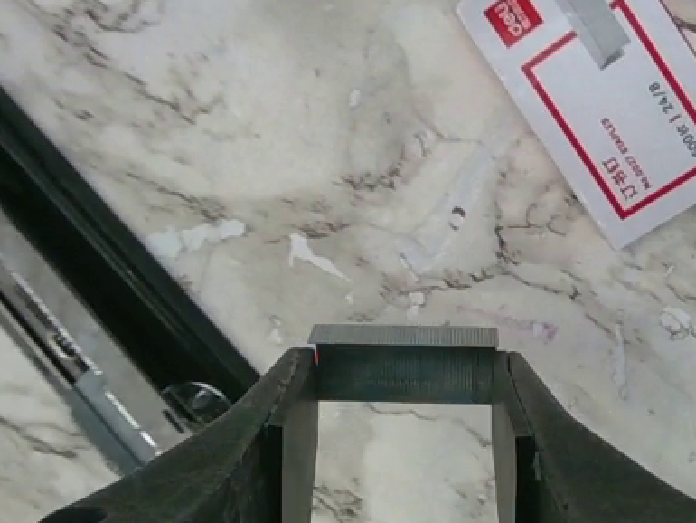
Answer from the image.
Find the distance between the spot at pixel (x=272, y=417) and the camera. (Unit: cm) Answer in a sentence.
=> The camera is separated from the spot at pixel (x=272, y=417) by 10.8cm.
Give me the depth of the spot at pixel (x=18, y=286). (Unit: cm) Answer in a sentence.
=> The scene depth at the spot at pixel (x=18, y=286) is 21.9cm.
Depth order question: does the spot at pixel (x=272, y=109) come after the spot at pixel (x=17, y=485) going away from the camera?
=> nope
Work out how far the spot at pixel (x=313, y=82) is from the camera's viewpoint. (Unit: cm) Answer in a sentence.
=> The spot at pixel (x=313, y=82) appears at a camera distance of 20.6cm.
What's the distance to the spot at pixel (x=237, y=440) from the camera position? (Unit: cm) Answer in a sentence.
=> From where the picture was taken, the spot at pixel (x=237, y=440) is about 10.0cm away.
